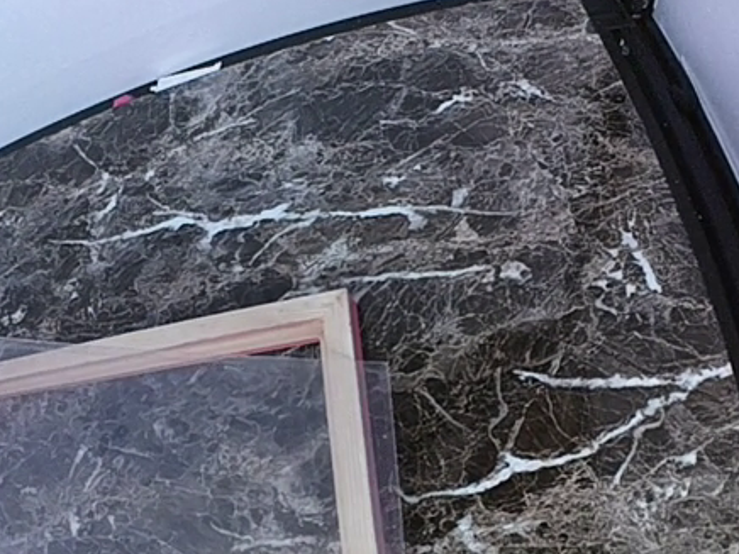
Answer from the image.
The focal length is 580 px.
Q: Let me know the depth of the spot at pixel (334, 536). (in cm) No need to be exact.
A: 27
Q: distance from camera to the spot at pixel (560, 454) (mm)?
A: 265
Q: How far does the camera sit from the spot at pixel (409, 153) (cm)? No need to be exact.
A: 35
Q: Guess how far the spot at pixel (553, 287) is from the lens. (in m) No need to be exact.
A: 0.30
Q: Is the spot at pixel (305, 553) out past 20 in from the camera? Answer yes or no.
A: No.
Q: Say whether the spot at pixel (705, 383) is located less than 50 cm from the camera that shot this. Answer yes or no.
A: Yes.
